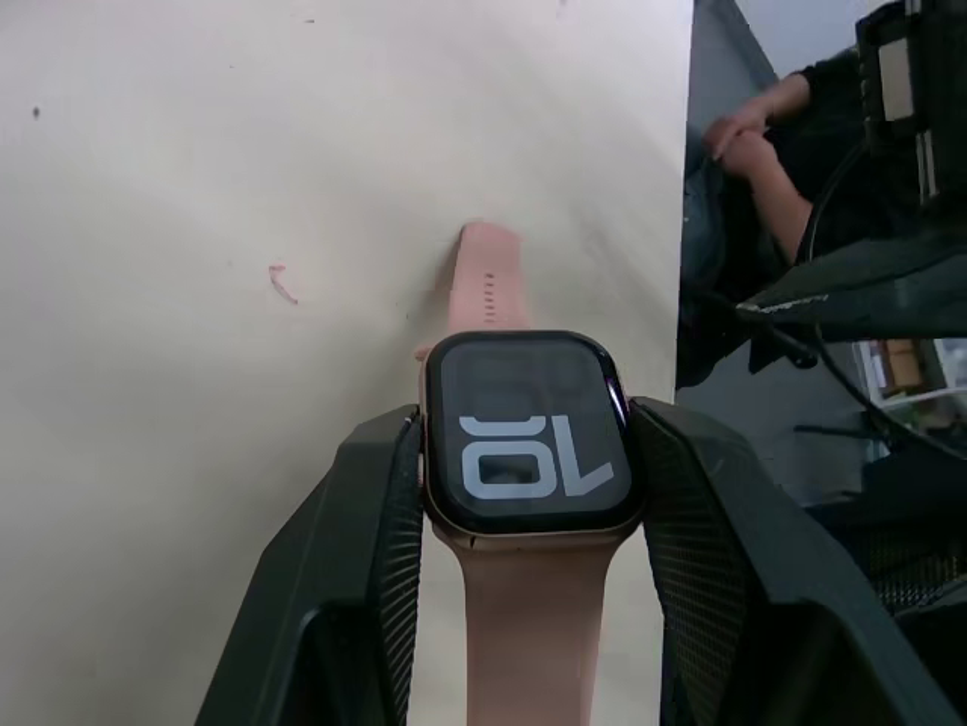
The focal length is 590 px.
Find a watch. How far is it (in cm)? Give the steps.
Pixel: (532, 475)
Endpoints: (423, 477), (640, 470)
Apparent span = sqrt((640 - 423)**2 + (477 - 470)**2) = 217 px
True span ~ 3.3 cm
Distance = focal length * true span / apparent span = 590 * 3.3 / 217 = 9.0 cm
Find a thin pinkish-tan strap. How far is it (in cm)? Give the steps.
Pixel: (532, 601)
Endpoints: (467, 638), (598, 634)
Apparent span = sqrt((598 - 467)**2 + (638 - 634)**2) = 131 px
True span ~ 2.0 cm
Distance = focal length * true span / apparent span = 590 * 2.0 / 131 = 9.0 cm
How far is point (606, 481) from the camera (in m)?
0.087
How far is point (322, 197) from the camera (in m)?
0.159
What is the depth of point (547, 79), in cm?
25.3
